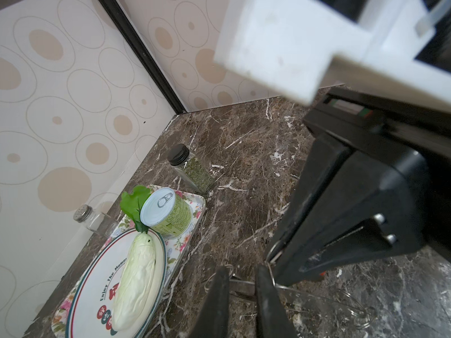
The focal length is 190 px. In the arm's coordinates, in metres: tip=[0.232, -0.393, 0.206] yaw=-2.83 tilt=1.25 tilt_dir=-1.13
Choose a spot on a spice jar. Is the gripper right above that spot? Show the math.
Spice jar: at (191, 171)
Going straight down, the gripper lands at: (301, 323)
Offset right in the picture: about -0.154 m
Offset up in the picture: about 0.224 m
Picture right, in the arm's axes = (cos(yaw), sin(yaw)) = (cos(-2.83), sin(-2.83)) = (-0.952, -0.307)
Picture up, in the arm's axes = (-sin(yaw), cos(yaw)) = (0.307, -0.952)
Move = offset right * picture right + offset up * picture up = -0.154 * (-0.952, -0.307) + 0.224 * (0.307, -0.952) = (0.215, -0.166) m
Goal = tip + move = (0.232, -0.393) + (0.215, -0.166) = (0.447, -0.559) m
Length of the move = sqrt(0.215^2 + (-0.166)^2) = 0.272 m
Lined up (within 0.02 m)? 0.272 >= 0.02, so no
